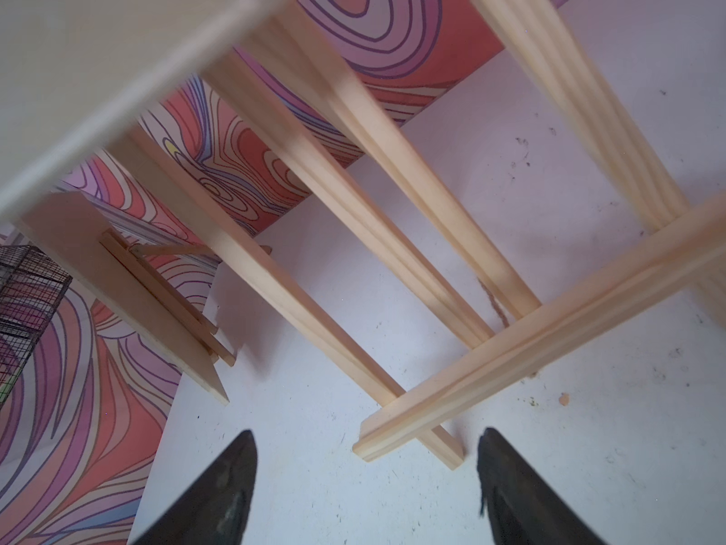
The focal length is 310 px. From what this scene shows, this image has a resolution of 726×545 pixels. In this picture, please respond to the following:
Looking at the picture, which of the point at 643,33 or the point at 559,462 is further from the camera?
the point at 643,33

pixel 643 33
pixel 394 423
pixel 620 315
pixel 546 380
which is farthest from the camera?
pixel 643 33

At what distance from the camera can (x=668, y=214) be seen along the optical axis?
0.13m

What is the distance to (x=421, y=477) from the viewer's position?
0.797ft

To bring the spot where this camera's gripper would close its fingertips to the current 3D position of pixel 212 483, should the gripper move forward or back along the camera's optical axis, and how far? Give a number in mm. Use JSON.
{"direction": "back", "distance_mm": 23}

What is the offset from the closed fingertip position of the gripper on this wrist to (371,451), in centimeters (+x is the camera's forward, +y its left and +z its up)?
(9.2, -0.2, -5.2)

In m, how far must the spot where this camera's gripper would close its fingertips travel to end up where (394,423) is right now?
0.09

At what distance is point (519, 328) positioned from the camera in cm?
15.1

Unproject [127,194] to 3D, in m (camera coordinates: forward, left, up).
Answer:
(0.741, 0.562, 0.174)

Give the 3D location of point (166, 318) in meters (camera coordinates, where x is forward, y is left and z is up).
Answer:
(0.473, 0.300, -0.066)

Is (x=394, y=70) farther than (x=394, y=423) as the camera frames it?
Yes

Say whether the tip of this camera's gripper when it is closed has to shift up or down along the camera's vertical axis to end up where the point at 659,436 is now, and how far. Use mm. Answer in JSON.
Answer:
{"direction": "down", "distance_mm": 32}

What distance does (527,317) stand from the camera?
5.96 inches

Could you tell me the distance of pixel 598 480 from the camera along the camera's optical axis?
17.0 cm

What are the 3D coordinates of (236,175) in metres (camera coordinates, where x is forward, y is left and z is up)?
(0.662, 0.272, 0.193)

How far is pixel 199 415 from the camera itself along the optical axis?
592 mm

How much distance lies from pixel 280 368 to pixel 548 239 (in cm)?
38.2

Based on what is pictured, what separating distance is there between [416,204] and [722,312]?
174 millimetres

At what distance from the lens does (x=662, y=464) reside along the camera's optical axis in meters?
0.16

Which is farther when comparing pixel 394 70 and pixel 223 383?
pixel 223 383

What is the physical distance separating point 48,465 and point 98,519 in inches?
5.57

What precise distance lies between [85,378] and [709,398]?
3.133 ft

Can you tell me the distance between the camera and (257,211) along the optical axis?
0.75m

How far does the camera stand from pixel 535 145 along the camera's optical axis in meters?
0.29

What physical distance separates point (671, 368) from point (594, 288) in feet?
0.31

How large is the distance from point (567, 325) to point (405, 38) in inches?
17.19

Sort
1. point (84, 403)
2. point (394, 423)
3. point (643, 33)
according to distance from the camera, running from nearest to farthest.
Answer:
point (394, 423) → point (643, 33) → point (84, 403)
